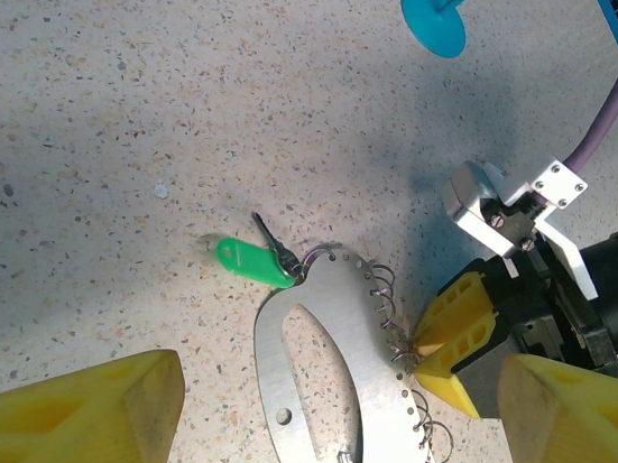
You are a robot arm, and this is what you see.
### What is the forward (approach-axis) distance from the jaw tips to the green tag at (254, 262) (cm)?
That'd be 12.6 cm.

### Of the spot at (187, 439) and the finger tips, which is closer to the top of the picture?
The finger tips are nearer the top of the picture than the spot at (187, 439).

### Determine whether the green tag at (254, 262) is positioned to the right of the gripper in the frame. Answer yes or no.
No

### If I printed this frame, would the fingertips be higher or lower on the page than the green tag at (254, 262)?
In the frame, the fingertips appear lower than the green tag at (254, 262).

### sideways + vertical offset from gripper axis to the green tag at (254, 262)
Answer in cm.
Shift 4.6 cm to the left and 5.4 cm down.

